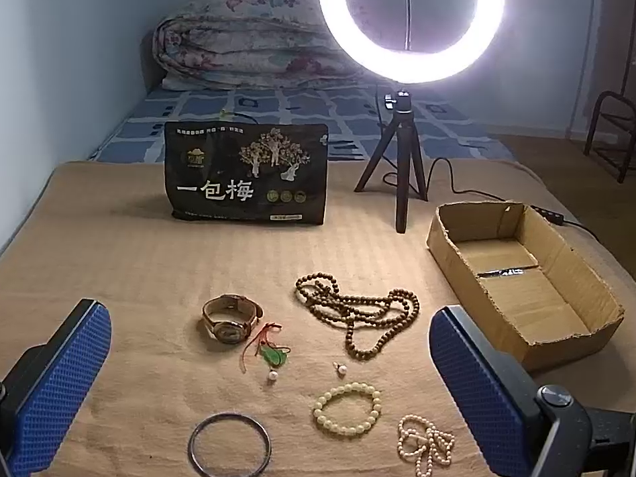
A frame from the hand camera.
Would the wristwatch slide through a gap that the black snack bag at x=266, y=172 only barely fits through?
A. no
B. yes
B. yes
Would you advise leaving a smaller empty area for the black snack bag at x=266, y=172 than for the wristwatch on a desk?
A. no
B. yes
A. no
